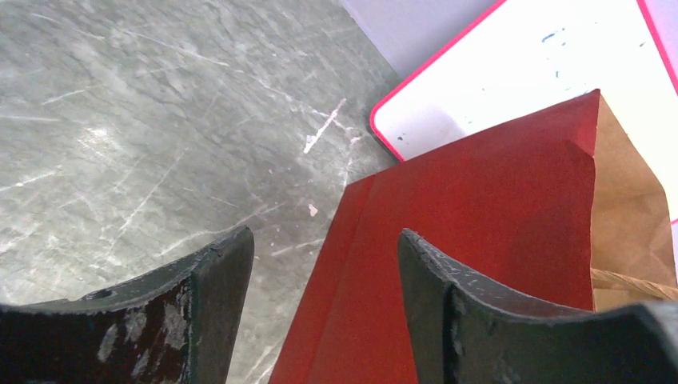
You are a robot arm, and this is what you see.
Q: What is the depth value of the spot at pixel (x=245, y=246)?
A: approximately 13.7 cm
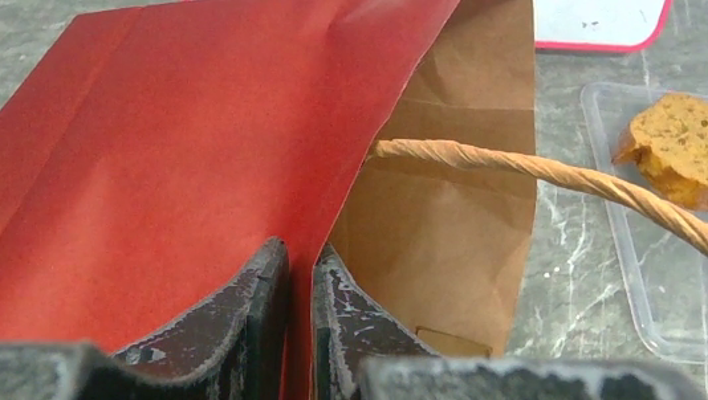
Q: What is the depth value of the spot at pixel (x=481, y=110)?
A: approximately 26.3 cm
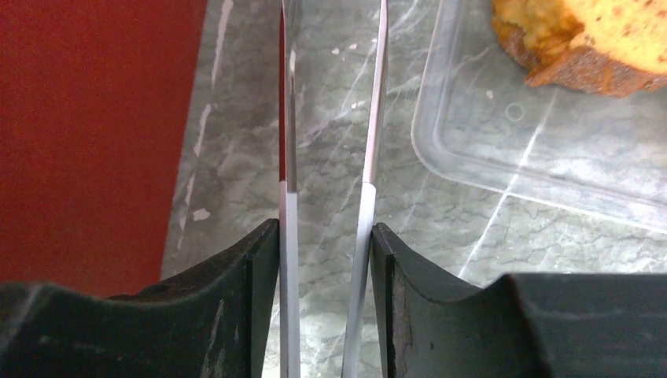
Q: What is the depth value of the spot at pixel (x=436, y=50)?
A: approximately 20.1 cm
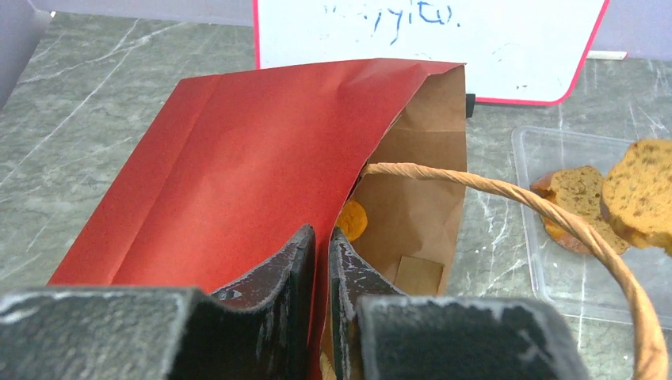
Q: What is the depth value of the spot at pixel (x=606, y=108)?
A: approximately 51.0 cm
